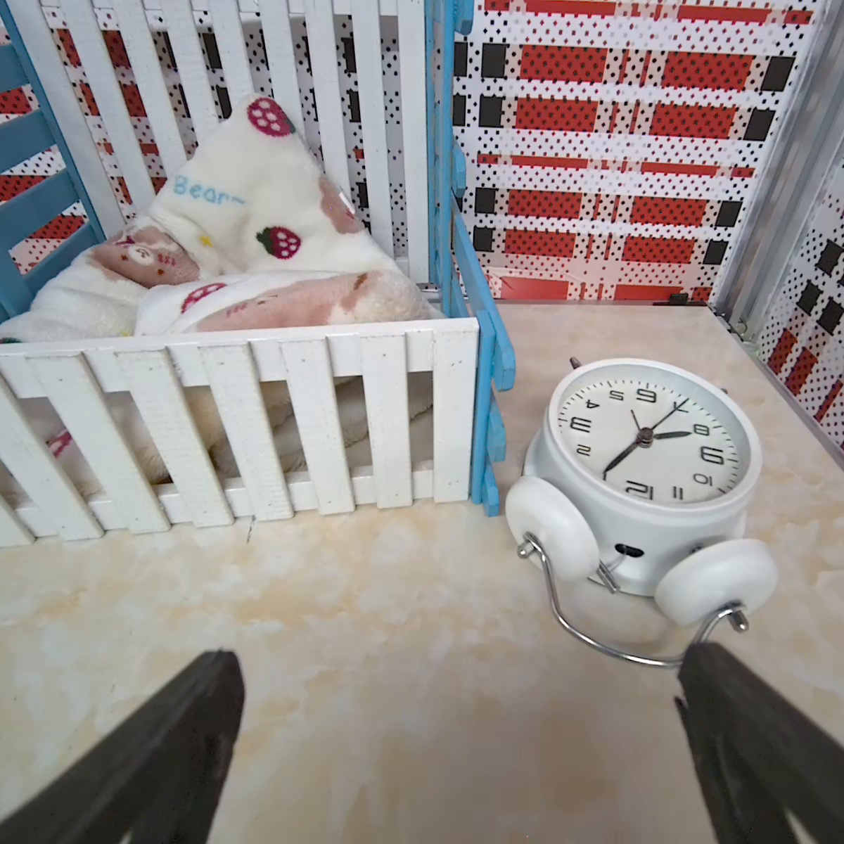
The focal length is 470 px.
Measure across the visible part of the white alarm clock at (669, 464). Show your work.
Physical span: about 11.7 cm
Edges: (622, 590), (702, 378)
Apparent span = sqrt((702 - 622)^2 + (590 - 378)^2) = 227 px
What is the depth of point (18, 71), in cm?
32.9
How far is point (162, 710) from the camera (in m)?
0.08
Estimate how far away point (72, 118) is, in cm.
35.6
